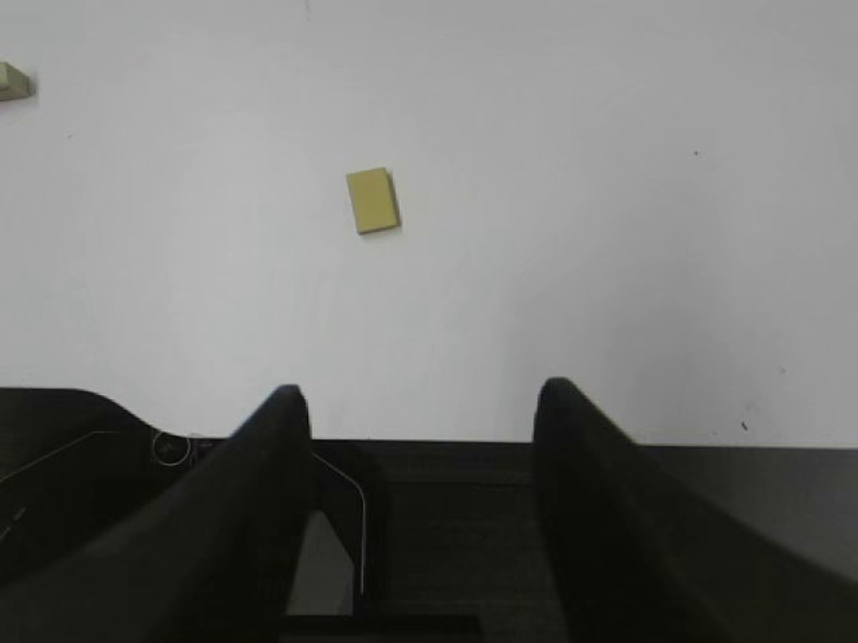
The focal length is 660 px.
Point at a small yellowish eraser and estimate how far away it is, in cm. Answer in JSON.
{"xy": [370, 188], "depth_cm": 33.7}
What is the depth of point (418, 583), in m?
1.000
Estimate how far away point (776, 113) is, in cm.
35.5
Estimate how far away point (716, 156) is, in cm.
35.3
